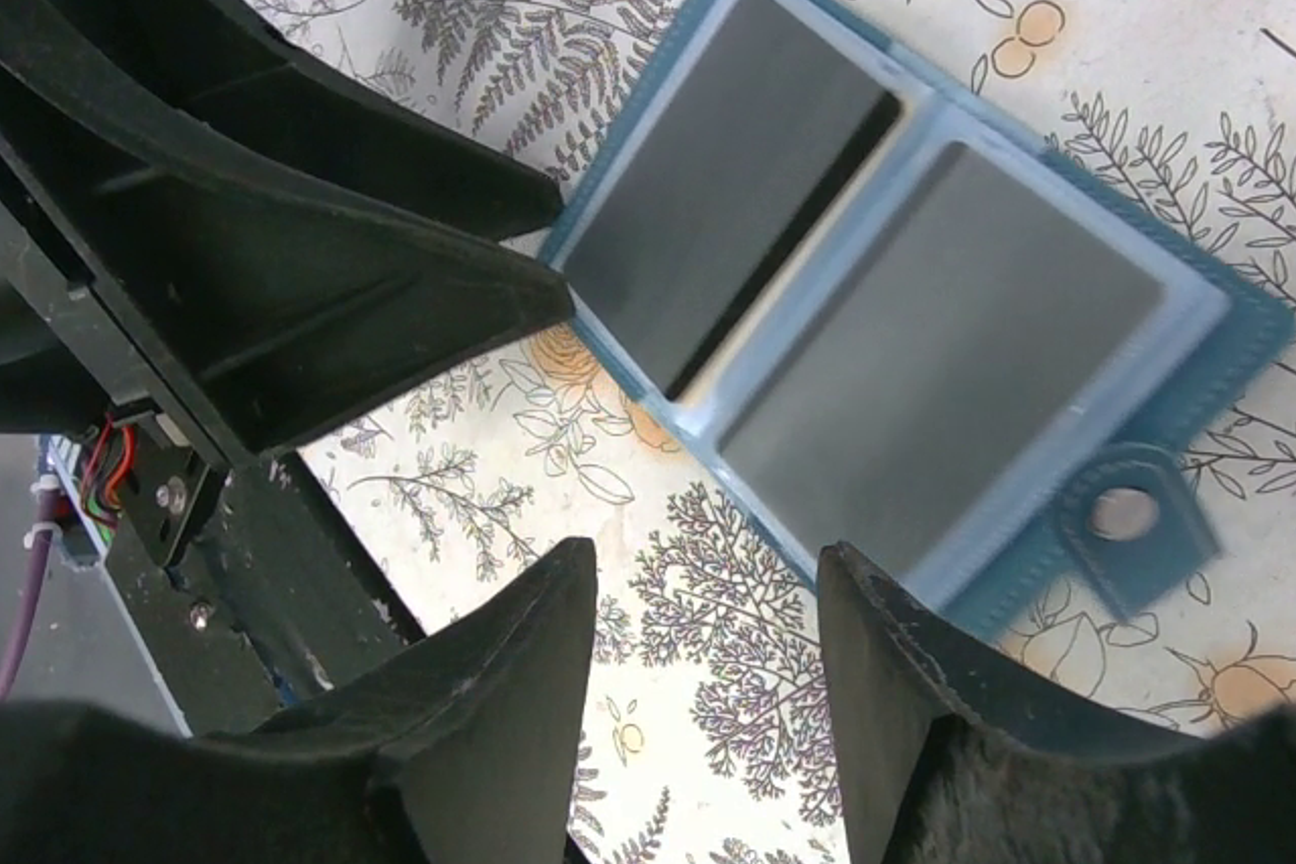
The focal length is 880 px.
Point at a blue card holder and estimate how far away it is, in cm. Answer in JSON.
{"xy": [938, 347], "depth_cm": 18.1}
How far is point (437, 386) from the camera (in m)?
0.277
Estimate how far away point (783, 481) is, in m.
0.202
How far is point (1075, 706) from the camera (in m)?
0.078
